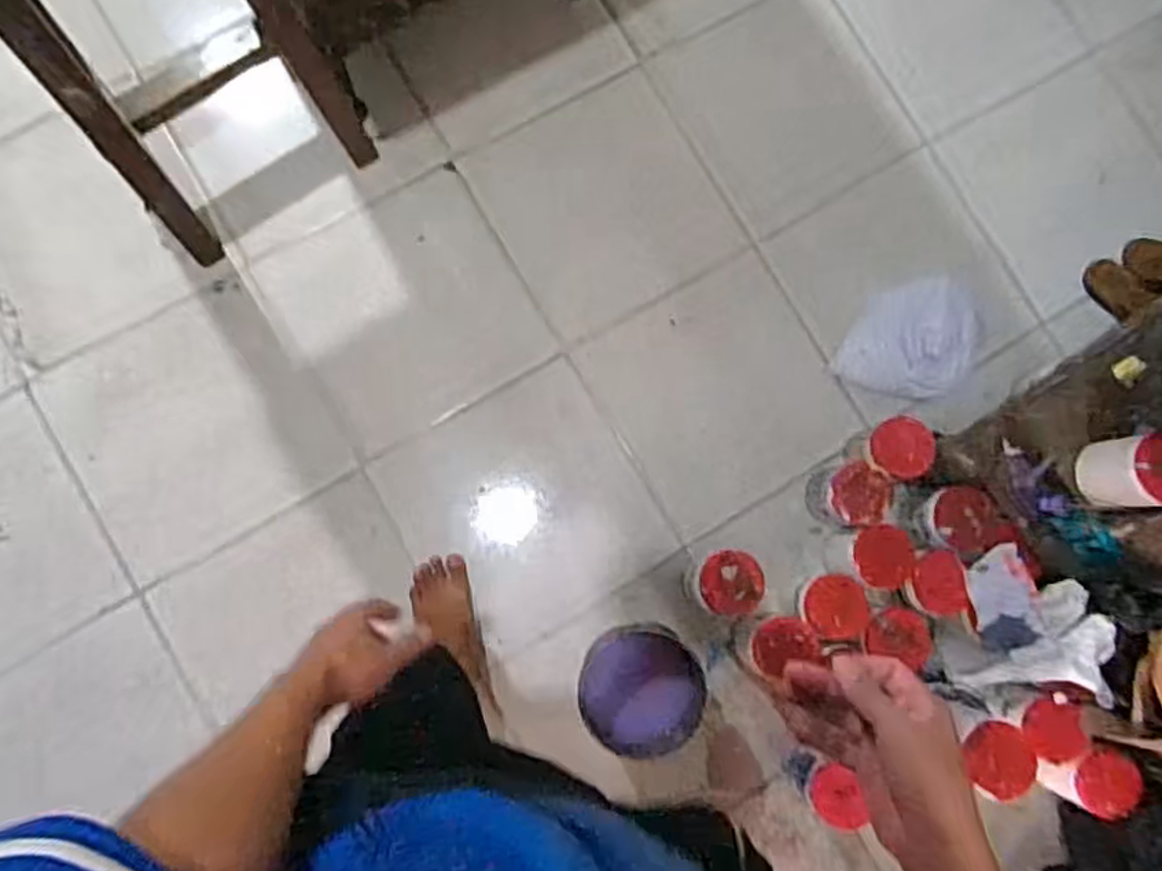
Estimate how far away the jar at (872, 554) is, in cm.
144.8
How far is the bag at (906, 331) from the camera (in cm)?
153.6
